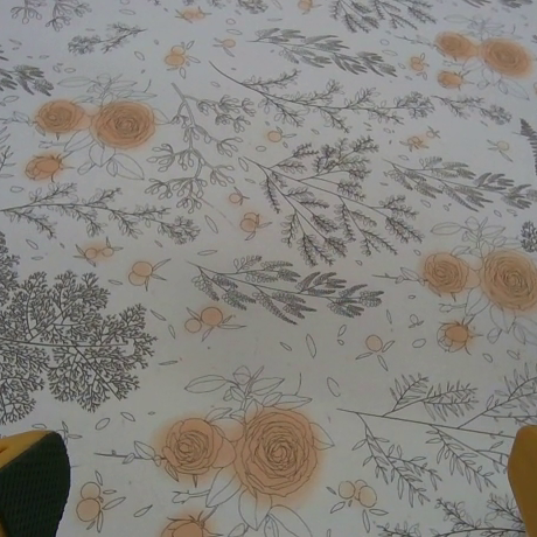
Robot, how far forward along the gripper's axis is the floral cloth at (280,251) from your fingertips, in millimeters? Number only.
182
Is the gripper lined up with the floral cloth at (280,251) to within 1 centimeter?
no
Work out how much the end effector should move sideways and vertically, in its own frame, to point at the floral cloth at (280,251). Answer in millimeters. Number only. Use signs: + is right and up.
(-2, -29)
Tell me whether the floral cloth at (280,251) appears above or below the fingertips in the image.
above
